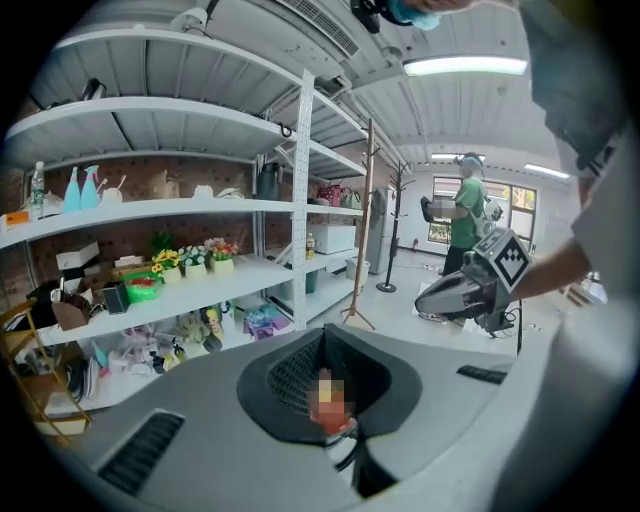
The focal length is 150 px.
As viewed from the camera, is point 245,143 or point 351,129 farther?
point 351,129

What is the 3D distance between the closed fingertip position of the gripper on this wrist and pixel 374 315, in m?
1.57

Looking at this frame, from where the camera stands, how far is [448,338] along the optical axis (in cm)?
107.0

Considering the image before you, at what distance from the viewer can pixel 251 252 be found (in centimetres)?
136.3

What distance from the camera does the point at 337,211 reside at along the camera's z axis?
119.0 centimetres

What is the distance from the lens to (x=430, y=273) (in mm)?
2730

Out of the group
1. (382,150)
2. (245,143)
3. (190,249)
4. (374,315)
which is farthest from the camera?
(382,150)

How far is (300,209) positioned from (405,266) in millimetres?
2988

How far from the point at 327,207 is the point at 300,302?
28.61 inches

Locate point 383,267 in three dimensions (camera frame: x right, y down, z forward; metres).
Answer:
(1.123, 0.243, 2.706)

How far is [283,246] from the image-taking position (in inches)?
64.91

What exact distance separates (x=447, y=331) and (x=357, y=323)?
0.94 meters

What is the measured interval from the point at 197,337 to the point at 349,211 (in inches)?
58.82

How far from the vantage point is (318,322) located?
135.1 cm

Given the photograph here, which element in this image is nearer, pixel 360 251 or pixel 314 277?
pixel 360 251

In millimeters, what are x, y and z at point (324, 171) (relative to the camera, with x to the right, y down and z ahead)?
(12, -902, 1516)

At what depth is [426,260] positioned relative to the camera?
3688mm

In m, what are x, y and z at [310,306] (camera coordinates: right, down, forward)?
(-0.116, 0.470, 1.317)

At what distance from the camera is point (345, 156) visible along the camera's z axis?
2161mm

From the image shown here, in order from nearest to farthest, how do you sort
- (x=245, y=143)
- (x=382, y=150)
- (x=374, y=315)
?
1. (x=245, y=143)
2. (x=374, y=315)
3. (x=382, y=150)

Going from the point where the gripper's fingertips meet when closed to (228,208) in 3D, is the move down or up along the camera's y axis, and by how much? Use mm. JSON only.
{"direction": "up", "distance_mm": 254}

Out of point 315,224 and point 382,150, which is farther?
point 382,150

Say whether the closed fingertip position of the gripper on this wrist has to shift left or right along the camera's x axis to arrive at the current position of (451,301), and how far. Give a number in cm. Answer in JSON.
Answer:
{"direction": "right", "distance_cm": 18.4}

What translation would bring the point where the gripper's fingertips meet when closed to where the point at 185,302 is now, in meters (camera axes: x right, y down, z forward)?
(-0.608, 0.156, 0.397)

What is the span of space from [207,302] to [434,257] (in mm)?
5288

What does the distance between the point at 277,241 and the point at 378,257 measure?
5.506 feet

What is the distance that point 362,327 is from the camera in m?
1.28
